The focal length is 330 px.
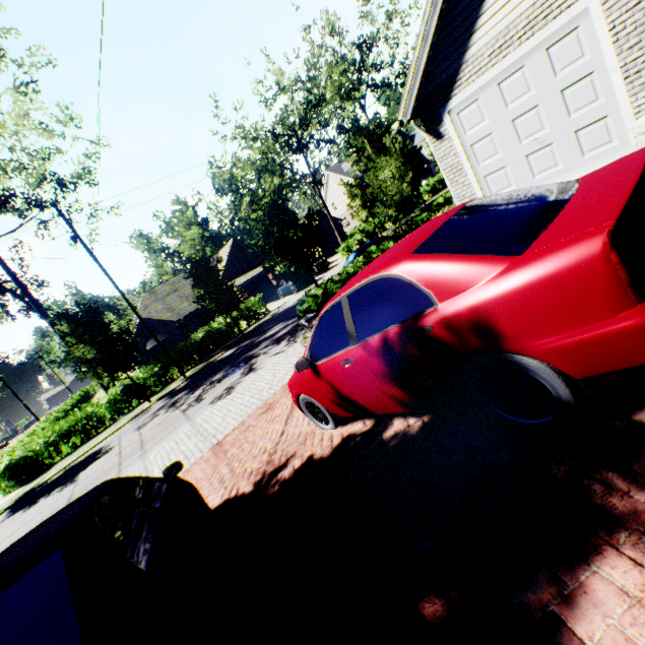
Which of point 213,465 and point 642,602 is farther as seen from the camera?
point 213,465

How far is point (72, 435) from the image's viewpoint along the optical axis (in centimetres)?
1989

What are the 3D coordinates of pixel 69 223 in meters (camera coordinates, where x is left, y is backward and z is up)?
(14.08, -18.09, 5.47)

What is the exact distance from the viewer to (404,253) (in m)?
2.63

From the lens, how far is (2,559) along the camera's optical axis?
6.38 ft

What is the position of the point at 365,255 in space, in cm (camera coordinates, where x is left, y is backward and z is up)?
(-171, -1295, 266)

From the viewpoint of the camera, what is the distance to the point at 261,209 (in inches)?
554

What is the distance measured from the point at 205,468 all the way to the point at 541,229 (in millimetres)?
7746

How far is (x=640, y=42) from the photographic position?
19.9 ft

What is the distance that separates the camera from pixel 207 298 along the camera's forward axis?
21.1m

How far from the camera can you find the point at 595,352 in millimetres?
1749

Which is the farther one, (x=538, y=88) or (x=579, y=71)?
(x=538, y=88)

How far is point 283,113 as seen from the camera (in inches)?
1081

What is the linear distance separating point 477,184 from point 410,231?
398 cm

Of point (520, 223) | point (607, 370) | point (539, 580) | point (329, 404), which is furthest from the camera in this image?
point (329, 404)

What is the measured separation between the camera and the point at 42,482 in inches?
636

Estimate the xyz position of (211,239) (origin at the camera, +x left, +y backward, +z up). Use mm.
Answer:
(23325, -68528, 17495)

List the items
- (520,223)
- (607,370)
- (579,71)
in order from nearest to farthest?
1. (607,370)
2. (520,223)
3. (579,71)

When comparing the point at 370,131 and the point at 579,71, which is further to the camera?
the point at 370,131

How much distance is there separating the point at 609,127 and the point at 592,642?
937cm

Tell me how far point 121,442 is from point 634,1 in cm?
2087

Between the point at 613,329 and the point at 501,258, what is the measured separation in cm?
67

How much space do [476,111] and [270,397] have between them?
31.5 ft
